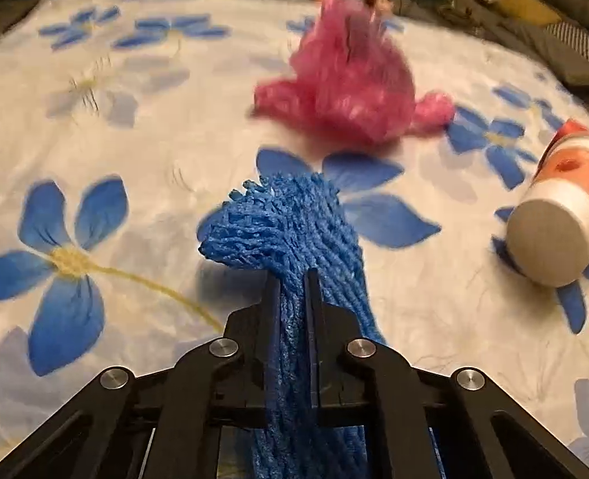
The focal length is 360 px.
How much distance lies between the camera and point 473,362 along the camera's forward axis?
0.429ft

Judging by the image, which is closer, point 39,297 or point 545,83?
point 39,297

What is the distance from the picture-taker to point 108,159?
16.7 centimetres

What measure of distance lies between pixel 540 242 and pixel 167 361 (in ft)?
0.567

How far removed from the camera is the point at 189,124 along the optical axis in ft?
0.630

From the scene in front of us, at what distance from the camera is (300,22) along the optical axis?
1.030 feet

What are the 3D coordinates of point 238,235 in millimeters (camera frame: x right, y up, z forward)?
(-19, 1, 122)

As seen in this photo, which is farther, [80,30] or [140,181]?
[80,30]

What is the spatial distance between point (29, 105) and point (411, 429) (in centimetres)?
27.7

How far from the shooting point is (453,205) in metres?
0.184

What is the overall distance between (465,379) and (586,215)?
11.7 cm

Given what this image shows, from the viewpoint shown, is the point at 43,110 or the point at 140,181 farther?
the point at 43,110

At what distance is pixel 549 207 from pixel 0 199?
276 mm

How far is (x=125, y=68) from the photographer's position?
22.2 cm

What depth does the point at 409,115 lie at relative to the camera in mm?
193

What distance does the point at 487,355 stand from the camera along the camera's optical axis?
5.25 inches

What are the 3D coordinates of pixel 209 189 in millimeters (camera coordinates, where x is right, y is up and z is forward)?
(-41, 24, 166)
